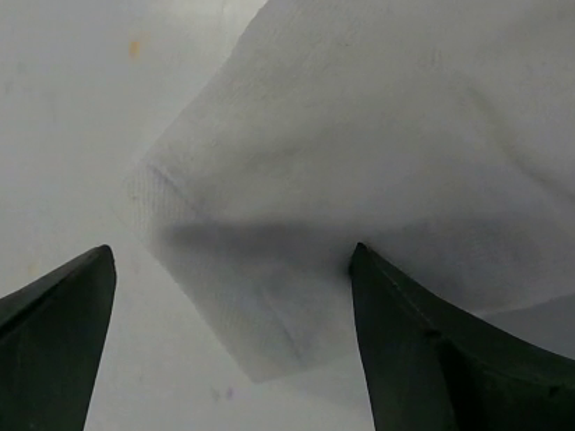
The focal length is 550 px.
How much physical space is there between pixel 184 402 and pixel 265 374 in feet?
0.140

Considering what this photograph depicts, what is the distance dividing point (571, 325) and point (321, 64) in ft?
0.289

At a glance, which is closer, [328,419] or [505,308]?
[505,308]

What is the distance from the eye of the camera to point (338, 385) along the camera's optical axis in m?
0.173

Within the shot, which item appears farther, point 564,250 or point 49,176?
point 49,176

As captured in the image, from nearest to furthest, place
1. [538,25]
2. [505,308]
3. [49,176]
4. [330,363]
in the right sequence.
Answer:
1. [538,25]
2. [505,308]
3. [330,363]
4. [49,176]

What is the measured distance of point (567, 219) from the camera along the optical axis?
5.06 inches

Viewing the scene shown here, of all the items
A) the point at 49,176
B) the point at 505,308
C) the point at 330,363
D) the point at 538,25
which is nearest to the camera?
the point at 538,25

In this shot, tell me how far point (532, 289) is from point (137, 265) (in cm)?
12.5

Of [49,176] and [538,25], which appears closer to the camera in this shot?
[538,25]

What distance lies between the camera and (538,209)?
0.130 m

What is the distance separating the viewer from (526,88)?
0.401 feet

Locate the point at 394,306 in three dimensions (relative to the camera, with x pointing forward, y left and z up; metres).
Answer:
(0.107, -0.020, -0.017)

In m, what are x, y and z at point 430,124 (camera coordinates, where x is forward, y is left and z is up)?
(0.134, -0.034, 0.022)

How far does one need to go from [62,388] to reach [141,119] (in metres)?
0.090

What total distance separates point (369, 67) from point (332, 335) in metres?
0.079

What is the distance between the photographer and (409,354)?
0.098m

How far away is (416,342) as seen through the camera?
0.304 ft

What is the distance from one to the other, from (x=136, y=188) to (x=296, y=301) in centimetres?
6.5

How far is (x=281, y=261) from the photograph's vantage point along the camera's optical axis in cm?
16.6

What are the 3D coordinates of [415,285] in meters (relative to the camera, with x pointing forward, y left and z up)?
(0.117, -0.026, -0.014)

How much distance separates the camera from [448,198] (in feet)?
0.453

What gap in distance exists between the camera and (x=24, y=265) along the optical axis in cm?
22.1
